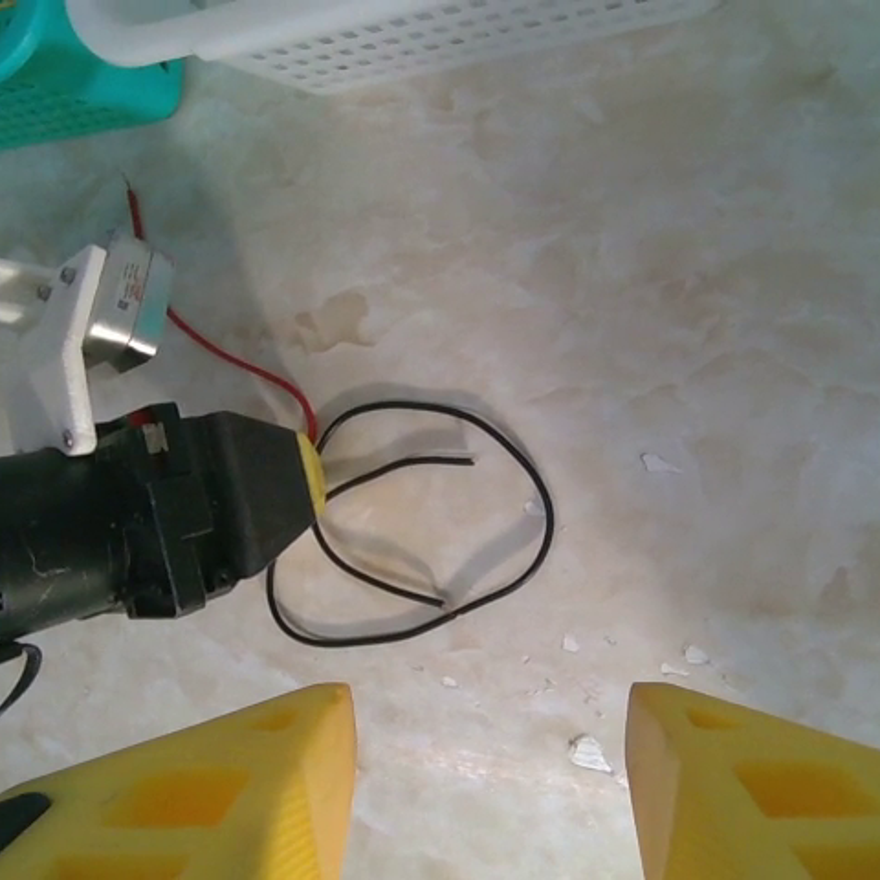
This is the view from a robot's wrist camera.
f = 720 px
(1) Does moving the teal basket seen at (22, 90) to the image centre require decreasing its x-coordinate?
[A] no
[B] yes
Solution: A
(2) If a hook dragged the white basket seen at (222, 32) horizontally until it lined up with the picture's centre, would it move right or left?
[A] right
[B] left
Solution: A
